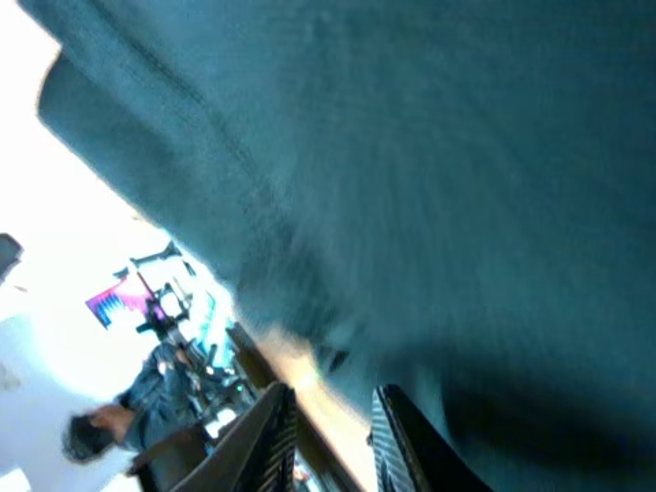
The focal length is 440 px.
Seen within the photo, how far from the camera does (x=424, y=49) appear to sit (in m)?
0.072

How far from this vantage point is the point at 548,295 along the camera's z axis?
0.076 metres

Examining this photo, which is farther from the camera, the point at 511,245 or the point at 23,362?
the point at 23,362

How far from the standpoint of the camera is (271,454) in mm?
72

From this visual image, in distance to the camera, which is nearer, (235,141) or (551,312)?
(551,312)

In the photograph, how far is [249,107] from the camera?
104 mm

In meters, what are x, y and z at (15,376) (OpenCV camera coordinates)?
(-1.424, 0.596, 2.019)

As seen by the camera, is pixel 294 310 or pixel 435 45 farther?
pixel 294 310

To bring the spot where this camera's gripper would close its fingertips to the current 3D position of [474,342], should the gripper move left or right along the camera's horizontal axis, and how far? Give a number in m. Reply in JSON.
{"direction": "right", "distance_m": 0.029}

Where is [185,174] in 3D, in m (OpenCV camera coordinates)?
(-0.042, -0.021, 0.129)

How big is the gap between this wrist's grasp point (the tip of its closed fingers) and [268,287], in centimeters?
4.5

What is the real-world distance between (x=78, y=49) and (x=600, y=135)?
129 millimetres

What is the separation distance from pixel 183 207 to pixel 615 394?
0.380 feet

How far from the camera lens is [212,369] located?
1.743m

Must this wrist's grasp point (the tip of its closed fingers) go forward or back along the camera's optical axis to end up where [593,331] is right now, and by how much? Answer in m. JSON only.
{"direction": "back", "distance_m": 0.023}

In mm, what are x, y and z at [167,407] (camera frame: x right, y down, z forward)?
(-596, 601, 1647)

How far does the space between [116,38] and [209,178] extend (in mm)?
42

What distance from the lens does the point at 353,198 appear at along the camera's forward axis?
0.099 meters

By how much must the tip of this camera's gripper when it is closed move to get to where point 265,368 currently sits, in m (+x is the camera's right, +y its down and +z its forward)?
(-0.071, 0.104, 0.408)

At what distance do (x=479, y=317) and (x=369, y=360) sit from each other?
38 millimetres

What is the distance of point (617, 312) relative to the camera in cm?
6.9

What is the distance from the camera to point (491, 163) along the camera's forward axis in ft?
0.243

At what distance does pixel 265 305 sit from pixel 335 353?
0.083 feet

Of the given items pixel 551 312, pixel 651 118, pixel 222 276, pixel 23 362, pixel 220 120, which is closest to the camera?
pixel 651 118

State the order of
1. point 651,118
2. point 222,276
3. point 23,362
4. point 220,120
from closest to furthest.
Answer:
point 651,118
point 220,120
point 222,276
point 23,362

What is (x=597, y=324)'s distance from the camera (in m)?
0.072
